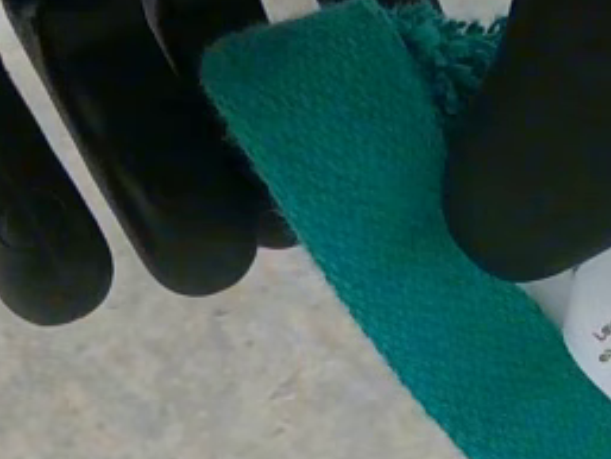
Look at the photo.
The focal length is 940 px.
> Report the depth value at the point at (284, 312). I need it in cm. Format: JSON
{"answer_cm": 64.8}
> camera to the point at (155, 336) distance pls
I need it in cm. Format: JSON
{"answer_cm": 63.3}
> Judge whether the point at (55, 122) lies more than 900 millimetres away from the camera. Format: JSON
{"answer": false}
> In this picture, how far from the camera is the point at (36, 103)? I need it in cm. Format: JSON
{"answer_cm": 64.6}
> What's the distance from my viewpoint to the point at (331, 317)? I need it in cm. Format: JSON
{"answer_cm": 65.2}
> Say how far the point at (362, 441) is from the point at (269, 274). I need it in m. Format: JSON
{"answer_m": 0.133}
